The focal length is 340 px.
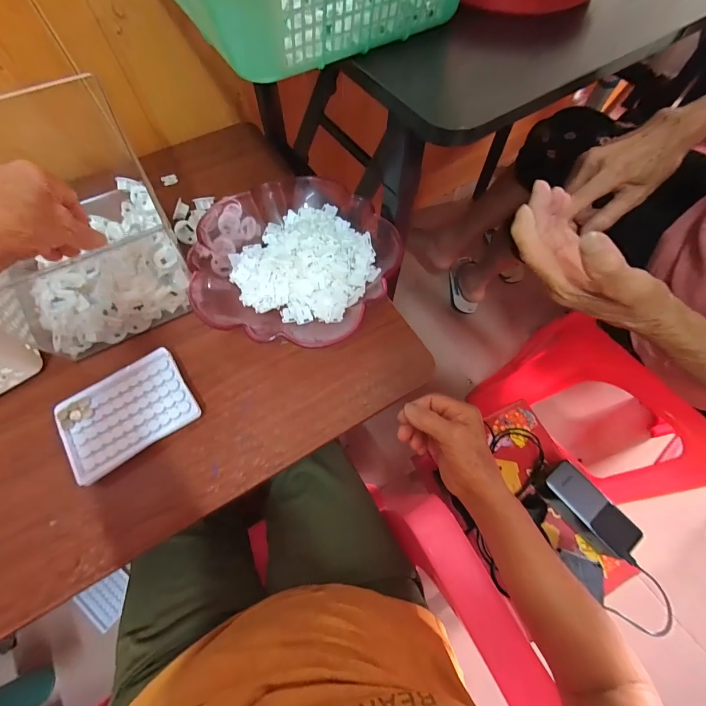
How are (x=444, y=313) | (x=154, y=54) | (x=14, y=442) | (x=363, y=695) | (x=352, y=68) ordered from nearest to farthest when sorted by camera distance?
(x=363, y=695), (x=352, y=68), (x=14, y=442), (x=154, y=54), (x=444, y=313)

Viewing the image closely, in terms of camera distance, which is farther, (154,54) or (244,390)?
(154,54)

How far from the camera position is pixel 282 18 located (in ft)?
0.830

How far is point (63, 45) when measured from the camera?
448mm

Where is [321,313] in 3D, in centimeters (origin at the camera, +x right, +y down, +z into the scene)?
(-4.0, -4.9, 42.1)

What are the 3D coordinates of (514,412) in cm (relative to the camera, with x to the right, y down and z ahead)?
(27.2, 10.1, 56.8)

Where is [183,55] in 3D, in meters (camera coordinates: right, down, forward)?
(-0.265, -0.465, 0.526)

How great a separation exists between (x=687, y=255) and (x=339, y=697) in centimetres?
56.7

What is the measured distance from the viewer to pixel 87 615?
29.24 inches

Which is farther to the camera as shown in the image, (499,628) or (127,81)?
(127,81)

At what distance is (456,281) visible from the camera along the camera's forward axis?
105.9 cm

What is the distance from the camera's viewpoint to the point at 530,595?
309 mm

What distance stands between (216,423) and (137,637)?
0.253 m

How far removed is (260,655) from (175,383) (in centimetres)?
27.7

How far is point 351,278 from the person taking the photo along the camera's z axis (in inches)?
17.10

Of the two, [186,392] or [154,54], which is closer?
[186,392]

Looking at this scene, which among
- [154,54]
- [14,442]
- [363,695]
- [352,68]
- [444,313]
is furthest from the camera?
[444,313]

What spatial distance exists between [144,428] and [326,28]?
0.413 metres

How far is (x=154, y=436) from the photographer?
0.362 metres

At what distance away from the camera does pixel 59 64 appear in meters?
0.459

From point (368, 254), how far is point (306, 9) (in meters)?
0.232

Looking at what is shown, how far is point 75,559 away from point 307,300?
1.178 feet

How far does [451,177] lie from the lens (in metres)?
1.266
